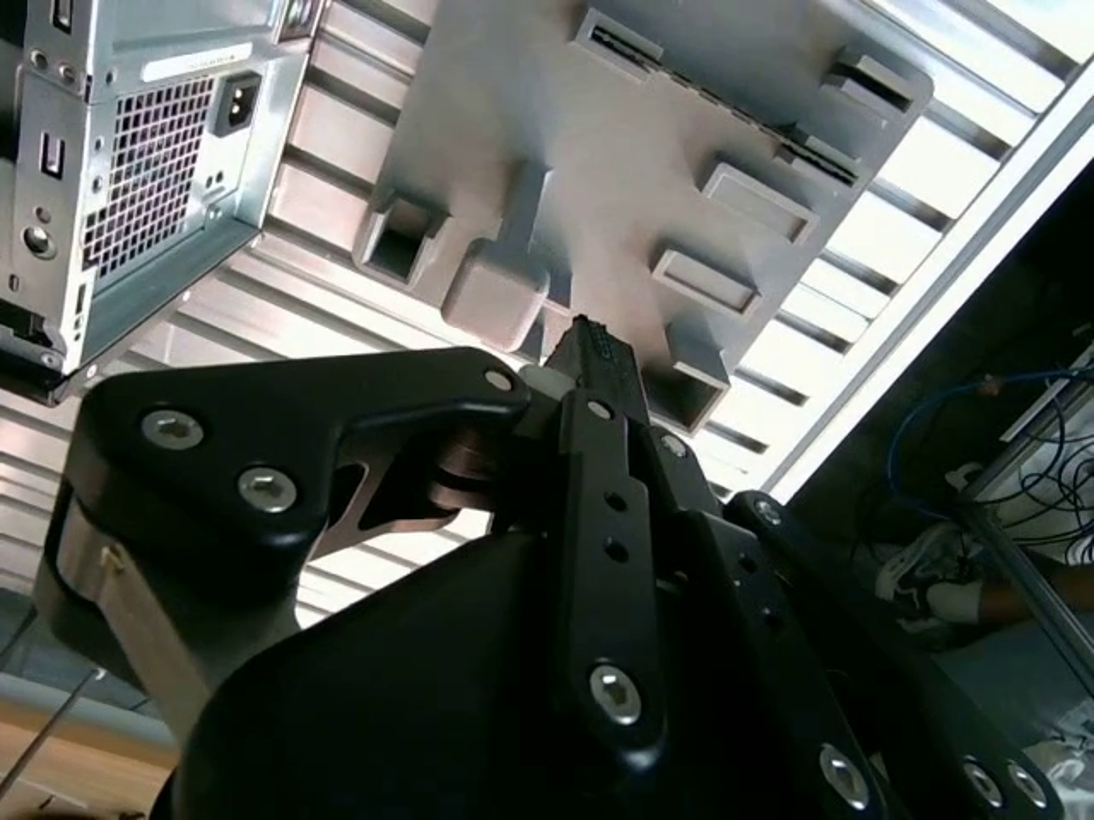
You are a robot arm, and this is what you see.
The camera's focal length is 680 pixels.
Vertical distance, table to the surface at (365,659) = 31 centimeters.
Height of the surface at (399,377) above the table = 26 centimeters.
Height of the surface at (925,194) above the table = 0 centimeters.
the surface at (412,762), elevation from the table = 31 centimeters.
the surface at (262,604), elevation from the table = 30 centimeters.
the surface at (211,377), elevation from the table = 27 centimeters.
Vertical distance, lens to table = 35 centimeters.
